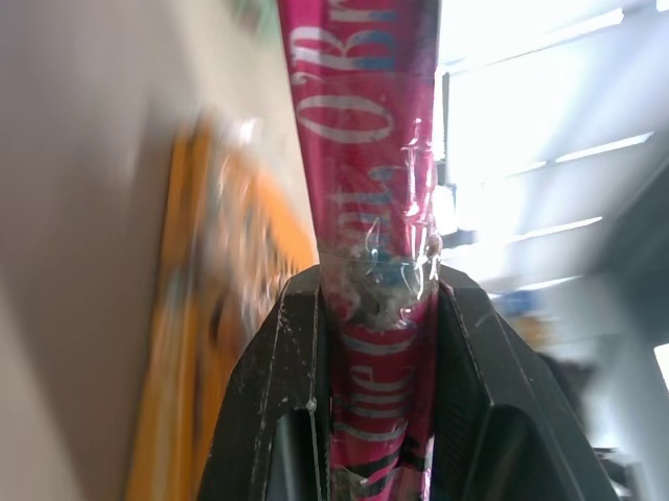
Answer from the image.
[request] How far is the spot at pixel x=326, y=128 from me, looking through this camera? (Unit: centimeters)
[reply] 6 centimeters
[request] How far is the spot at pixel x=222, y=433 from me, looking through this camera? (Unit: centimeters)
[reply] 6 centimeters
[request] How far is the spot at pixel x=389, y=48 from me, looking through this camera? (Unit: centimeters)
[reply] 6 centimeters
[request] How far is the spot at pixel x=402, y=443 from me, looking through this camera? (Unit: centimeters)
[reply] 8 centimeters
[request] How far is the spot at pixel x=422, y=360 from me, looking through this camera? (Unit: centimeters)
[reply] 7 centimeters
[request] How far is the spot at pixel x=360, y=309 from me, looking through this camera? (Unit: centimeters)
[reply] 7 centimeters
